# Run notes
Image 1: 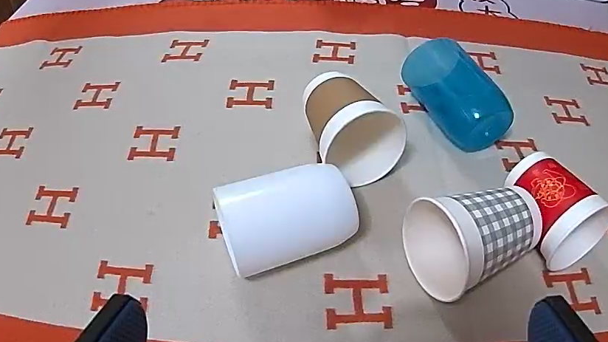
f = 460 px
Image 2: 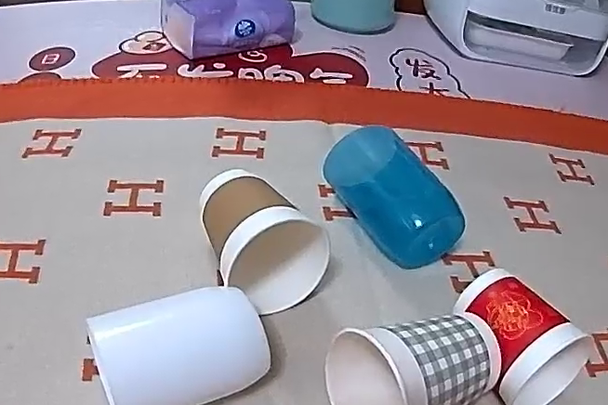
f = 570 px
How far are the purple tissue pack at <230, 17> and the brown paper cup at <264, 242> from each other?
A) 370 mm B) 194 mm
A) 370 mm
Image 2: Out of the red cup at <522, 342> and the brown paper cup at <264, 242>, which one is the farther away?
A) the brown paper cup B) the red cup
A) the brown paper cup
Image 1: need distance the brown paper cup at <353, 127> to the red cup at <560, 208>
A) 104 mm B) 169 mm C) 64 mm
B) 169 mm
